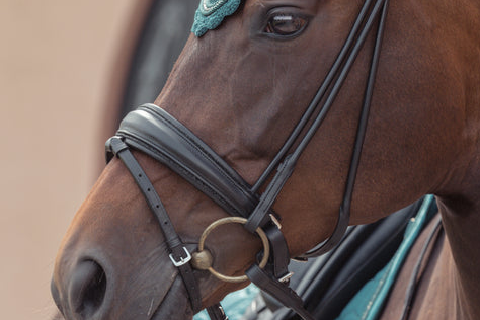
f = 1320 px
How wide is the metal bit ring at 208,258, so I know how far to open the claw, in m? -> 0.08 meters
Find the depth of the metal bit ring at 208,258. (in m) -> 1.29 meters
